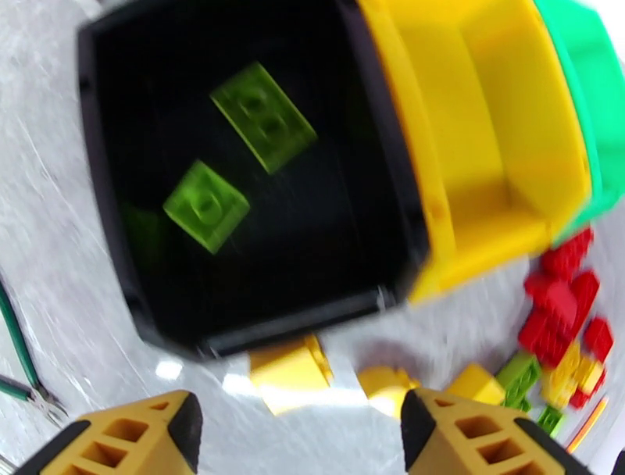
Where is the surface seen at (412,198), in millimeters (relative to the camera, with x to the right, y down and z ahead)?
(40, -17, 116)

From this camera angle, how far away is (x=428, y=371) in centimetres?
21.9

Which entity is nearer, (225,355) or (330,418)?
(225,355)

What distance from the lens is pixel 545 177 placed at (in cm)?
15.7

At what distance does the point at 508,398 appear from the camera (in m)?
0.212

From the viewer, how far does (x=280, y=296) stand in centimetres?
18.0

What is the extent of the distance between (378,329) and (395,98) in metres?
0.148

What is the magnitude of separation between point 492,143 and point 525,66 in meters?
0.068

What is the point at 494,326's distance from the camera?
0.221 meters

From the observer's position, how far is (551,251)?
210 millimetres

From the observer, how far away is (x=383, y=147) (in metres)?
0.113

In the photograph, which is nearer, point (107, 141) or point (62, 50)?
point (107, 141)

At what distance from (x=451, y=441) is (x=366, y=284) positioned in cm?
10.7

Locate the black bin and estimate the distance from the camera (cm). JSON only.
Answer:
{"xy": [344, 234], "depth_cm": 19.3}

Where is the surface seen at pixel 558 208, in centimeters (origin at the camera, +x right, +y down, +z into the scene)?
(15.8, -2.2, 15.3)

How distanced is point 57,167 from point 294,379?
8.17 inches

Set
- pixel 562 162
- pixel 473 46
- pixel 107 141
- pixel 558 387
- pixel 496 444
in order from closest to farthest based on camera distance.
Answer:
pixel 496 444
pixel 107 141
pixel 562 162
pixel 473 46
pixel 558 387

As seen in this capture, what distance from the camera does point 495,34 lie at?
0.146m
